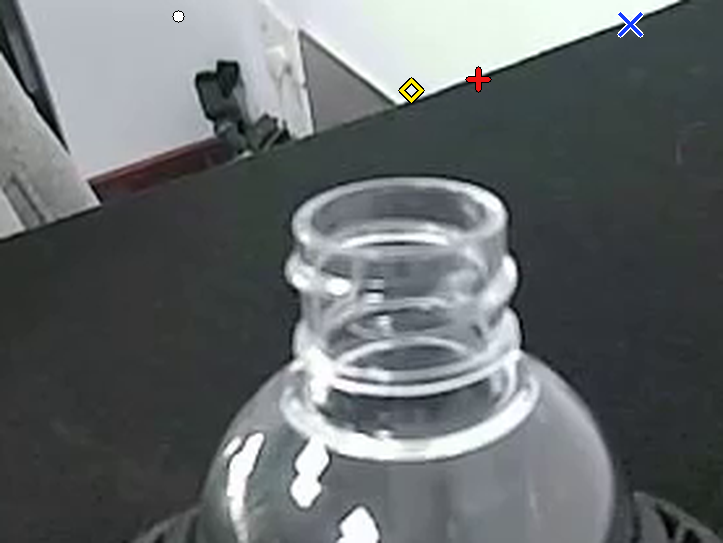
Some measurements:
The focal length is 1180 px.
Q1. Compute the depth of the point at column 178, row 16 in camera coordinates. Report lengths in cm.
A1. 144.7 centimeters

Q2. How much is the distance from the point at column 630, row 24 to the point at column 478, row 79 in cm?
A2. 7.0 centimeters

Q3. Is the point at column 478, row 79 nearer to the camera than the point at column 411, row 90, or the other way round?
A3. the point at column 478, row 79

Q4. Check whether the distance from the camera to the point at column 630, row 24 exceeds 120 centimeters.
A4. no

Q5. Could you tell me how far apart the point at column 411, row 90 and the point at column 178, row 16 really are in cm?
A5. 52.7 centimeters

